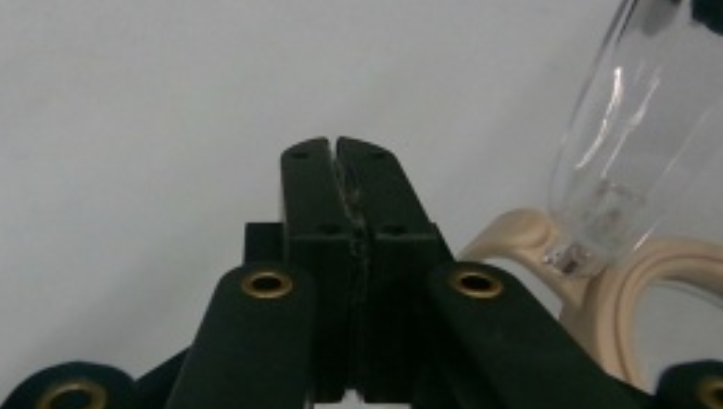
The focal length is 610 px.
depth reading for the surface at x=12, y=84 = 240 millimeters
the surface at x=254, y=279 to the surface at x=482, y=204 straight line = 226 millimeters
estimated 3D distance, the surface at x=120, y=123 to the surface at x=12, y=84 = 49 millimeters
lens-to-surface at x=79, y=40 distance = 268 millimeters
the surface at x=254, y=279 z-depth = 77 millimeters
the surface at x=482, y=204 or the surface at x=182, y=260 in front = The surface at x=182, y=260
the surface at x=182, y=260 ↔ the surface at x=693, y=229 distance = 261 millimeters
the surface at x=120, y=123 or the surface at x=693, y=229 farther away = The surface at x=693, y=229
